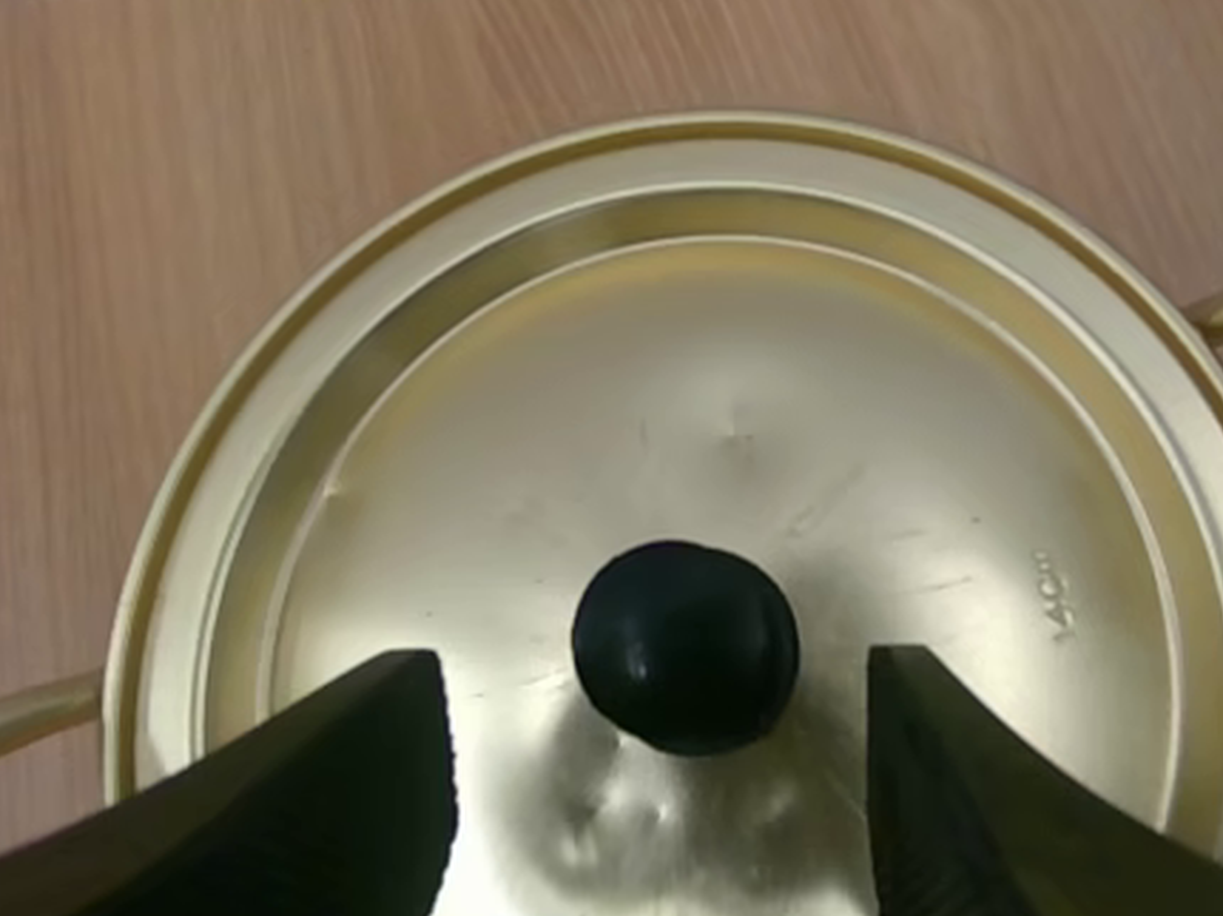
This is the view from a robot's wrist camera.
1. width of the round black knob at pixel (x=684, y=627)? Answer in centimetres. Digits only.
2.7
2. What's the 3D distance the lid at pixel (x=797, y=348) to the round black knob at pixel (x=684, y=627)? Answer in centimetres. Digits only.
5.5
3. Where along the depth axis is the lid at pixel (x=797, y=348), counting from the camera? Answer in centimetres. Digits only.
16.9
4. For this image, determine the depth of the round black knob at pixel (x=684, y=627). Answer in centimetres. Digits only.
12.8
